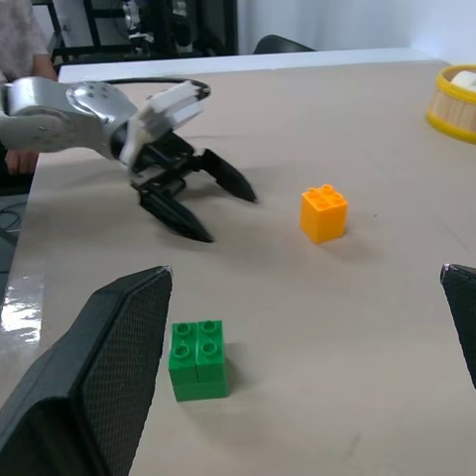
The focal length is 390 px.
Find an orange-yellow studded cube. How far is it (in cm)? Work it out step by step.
Position in the image: (324, 207)
Edges: (324, 184), (324, 241)
Span in the image = 241 - 184 = 57 px
Actual span ≈ 5.1 cm
Distance = focal length · actual span / span in the image = 390 · 5.1 / 57 = 34.9 cm
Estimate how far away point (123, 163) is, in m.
0.347
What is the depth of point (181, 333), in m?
0.228
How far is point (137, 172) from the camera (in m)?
0.351
